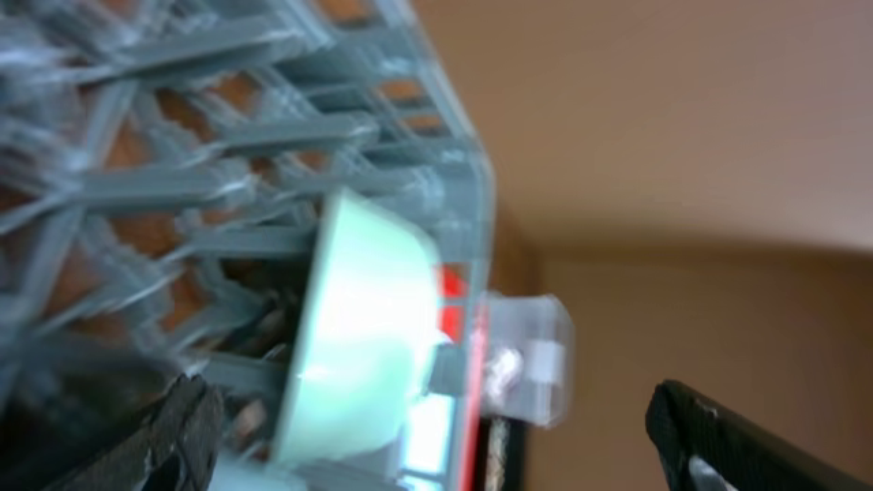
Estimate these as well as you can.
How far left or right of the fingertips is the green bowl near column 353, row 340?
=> left by 2.8cm
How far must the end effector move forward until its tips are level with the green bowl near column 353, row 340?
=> 5.1cm
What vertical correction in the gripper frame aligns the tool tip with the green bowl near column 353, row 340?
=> down by 2.3cm
